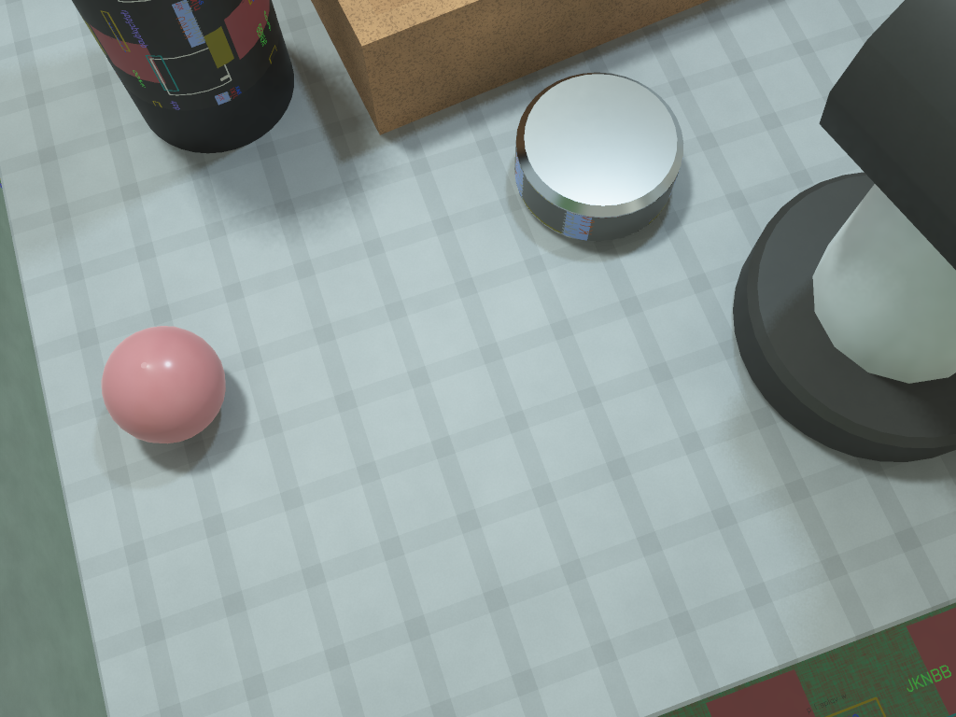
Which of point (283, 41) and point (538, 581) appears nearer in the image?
point (538, 581)

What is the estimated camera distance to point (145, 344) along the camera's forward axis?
1.356ft

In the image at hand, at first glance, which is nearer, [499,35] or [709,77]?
[499,35]

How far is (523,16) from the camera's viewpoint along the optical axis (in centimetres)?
47.3

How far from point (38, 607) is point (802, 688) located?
947 mm

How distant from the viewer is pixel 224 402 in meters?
0.459

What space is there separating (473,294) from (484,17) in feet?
0.452

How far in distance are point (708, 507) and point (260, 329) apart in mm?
239

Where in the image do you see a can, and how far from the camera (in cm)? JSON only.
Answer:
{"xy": [597, 156], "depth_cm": 46.3}

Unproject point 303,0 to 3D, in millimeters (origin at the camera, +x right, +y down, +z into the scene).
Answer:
(-102, -209, 541)

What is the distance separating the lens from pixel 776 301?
435mm

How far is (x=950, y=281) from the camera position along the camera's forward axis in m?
0.338

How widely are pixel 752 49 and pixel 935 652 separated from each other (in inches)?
39.21

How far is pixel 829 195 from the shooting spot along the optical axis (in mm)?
454

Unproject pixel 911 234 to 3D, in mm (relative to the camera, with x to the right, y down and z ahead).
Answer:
(160, -46, 341)

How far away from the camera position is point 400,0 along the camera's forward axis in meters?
0.536

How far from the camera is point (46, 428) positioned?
49.52 inches

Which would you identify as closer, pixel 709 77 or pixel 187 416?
pixel 187 416
